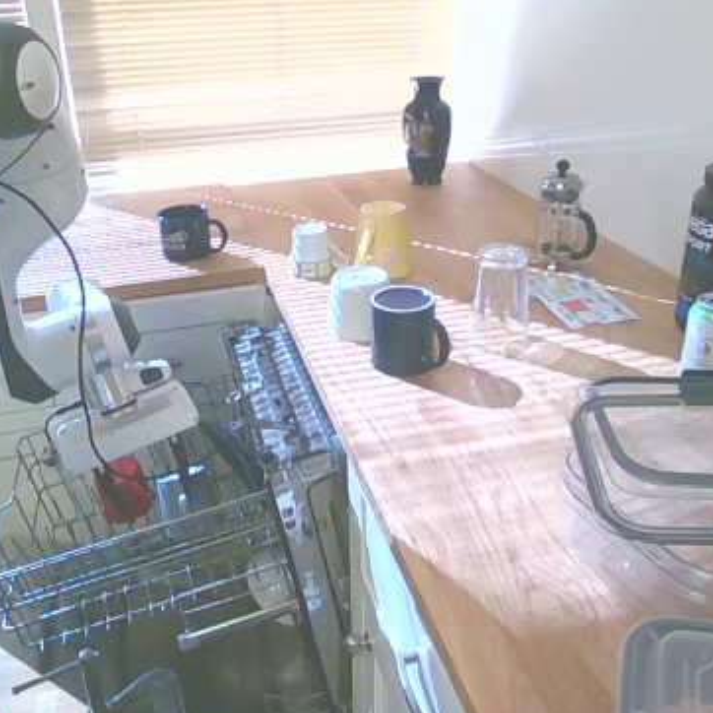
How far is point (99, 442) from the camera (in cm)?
108.8
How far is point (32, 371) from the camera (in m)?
0.94
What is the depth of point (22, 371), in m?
0.94
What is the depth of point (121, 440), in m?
1.09
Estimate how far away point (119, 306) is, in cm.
99.5
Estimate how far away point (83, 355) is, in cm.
96.6
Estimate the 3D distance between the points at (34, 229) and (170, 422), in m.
0.38
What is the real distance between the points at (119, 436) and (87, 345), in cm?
17.5
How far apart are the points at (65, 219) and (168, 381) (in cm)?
32.2
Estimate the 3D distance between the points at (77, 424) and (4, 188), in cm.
39.3
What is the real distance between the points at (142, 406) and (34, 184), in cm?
40.0
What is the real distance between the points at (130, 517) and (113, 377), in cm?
21.0
